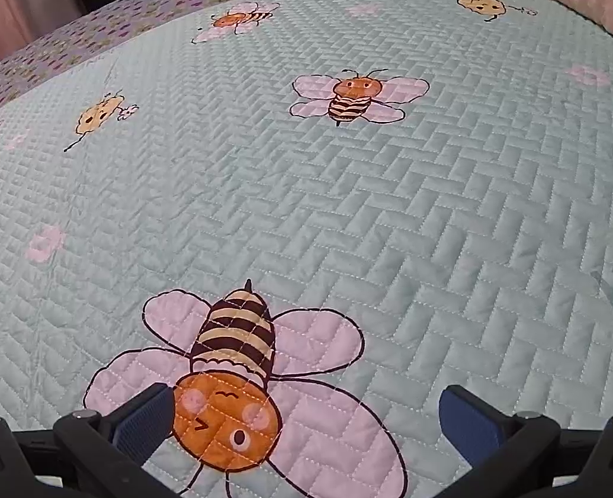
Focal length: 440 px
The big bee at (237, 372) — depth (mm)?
The camera is 243 mm from the big bee at (237, 372).
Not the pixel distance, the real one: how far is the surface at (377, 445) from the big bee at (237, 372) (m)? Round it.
About 0.09 m.
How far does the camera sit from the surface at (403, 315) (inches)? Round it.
It's 10 in away.
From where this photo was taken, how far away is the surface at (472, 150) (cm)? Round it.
That's 33 cm.
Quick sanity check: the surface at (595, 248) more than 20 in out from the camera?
No.
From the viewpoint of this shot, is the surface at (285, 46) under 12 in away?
No.
